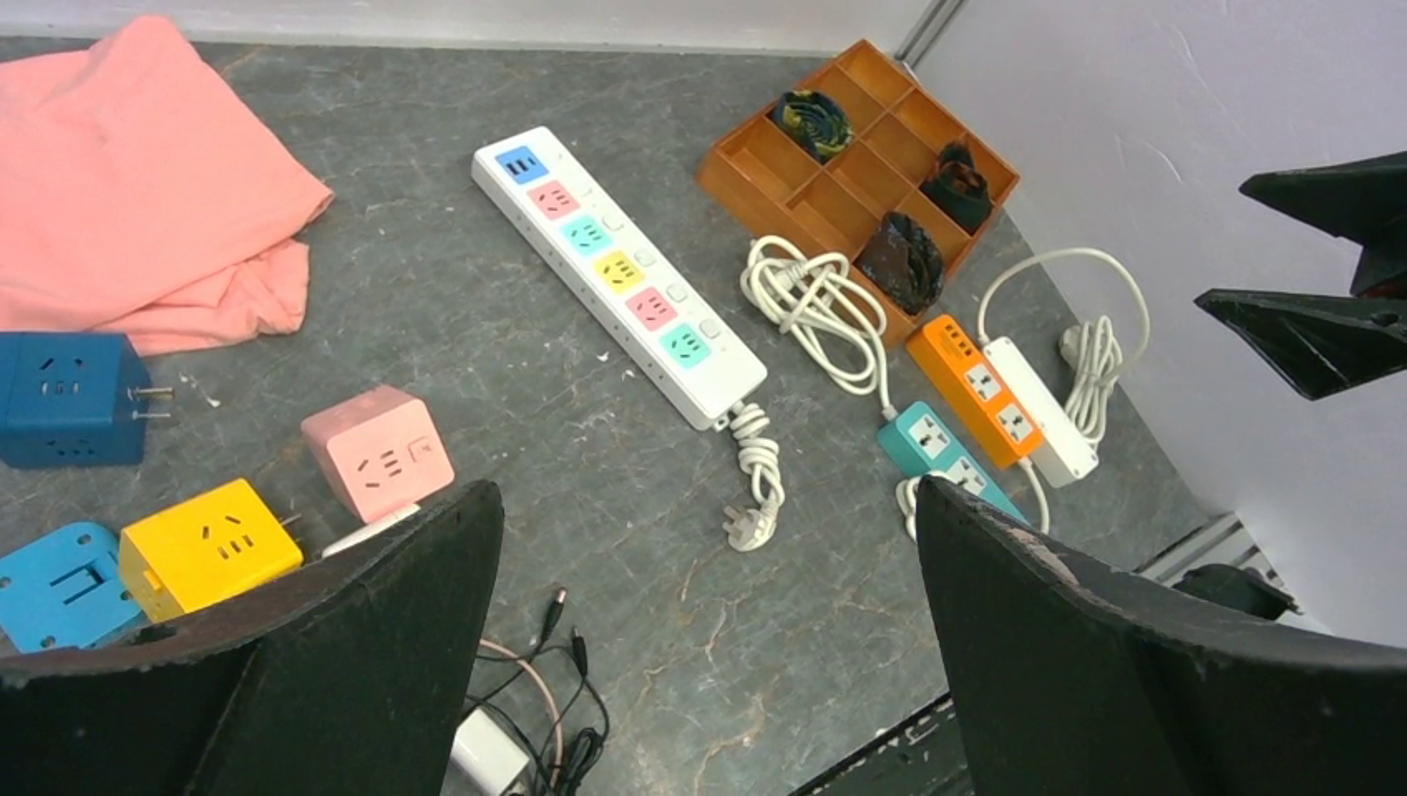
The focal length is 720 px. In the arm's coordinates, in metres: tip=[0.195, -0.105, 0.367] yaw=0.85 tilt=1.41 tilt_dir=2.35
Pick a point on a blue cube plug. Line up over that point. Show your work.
Blue cube plug: pixel (70, 606)
Spot straight below the gripper: (503, 697)
Offset right in the image ≈ -0.229 m
Offset up in the image ≈ 0.035 m
Image right, in the arm's axes = (cos(yaw), sin(yaw)) = (cos(0.85), sin(0.85)) = (0.660, 0.751)
Image up, in the arm's axes = (-sin(yaw), cos(yaw)) = (-0.751, 0.660)
Move = offset right × image right + offset up × image up = -0.229 × (0.660, 0.751) + 0.035 × (-0.751, 0.660) = (-0.177, -0.149) m
New position = tip + move = (0.195, -0.105) + (-0.177, -0.149) = (0.018, -0.254) m
Length of the move = √((-0.177)² + (-0.149)²) = 0.231 m
Lined up before the move (within 0.02 m)? 0.231 ≥ 0.02, so no
